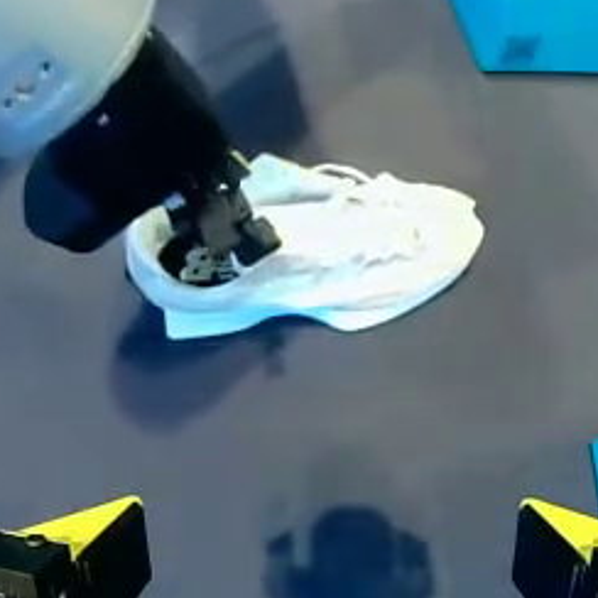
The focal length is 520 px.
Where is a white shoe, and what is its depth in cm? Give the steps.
Position in the image: (373, 243)
Endpoints: (300, 168), (307, 315)
Size in the image = √((307 − 300)² + (315 − 168)²) = 147 px
Actual size ≈ 11.4 cm
Distance from the camera = focal length × actual size / size in the image = 520 × 11.4 / 147 = 40.3 cm
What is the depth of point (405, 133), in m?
0.497
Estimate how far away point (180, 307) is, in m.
0.379
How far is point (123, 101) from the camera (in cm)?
17.8
